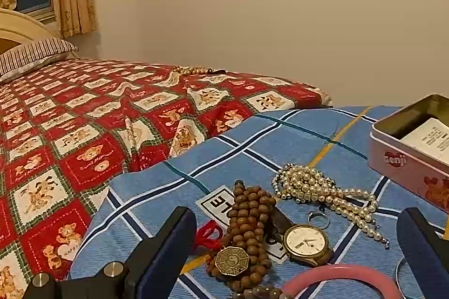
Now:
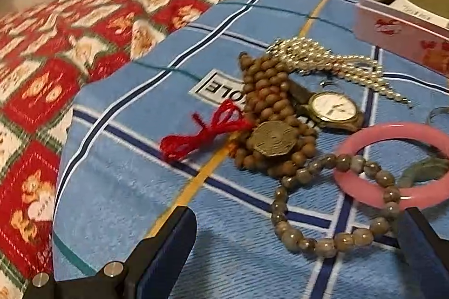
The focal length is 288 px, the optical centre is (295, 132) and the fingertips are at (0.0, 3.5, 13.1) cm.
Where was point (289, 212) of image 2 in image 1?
out of view
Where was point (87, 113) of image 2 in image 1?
[115, 198]
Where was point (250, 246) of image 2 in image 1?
out of view
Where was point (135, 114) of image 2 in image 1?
[148, 211]
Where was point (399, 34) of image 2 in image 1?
[405, 168]
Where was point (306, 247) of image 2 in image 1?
out of view
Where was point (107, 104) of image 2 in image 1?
[132, 196]
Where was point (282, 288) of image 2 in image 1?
out of view
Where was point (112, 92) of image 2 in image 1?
[138, 187]
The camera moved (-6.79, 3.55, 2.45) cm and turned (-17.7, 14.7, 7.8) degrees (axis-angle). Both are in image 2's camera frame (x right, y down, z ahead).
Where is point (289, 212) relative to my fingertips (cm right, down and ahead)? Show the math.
In image 1: out of view, so can't triangulate
Estimated depth ≈ 14.5 cm
Right of the camera = (x - centre x) · depth / focal length = (289 - 295) · 14.5 / 288 = -0.3 cm
Down from the camera = (y - centre y) · depth / focal length = (212 - 132) · 14.5 / 288 = 4.0 cm
From the fingertips = (right, down, depth) - fingertips = (-0.3, 4.0, 14.5) - (0.0, 3.5, 13.1) = (-0.3, 0.5, 1.4) cm
Between the fingers? maybe
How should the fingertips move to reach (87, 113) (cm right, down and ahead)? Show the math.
In image 1: (115, 198)
Lens distortion: significant, but it mostly cancels in the depth
With the camera's turn undone = (115, 198) rotated by (17.7, -14.7, -7.8) degrees = (8, 146)
Disparity in x = 8 - 87 = -79 px
Pixels from centre = 8 - 295 = -287 px
Depth = (focal length · move right - pixels from centre · move ahead) / disparity = (288 · (-6.79) - (-287) · 2.45) / (-79) = (-1955.52 - (-703.15)) / (-79) = -1252.37 / (-79) = 15.9 cm
Right of the camera ≈ -14.3 cm
Down from the camera ≈ -1.3 cm
From the fingertips = (right, down, depth) - fingertips = (-14.3, -1.3, 15.9) - (0.0, 3.5, 13.1) = (-14.3, -4.8, 2.8) cm
Between the fingers? no
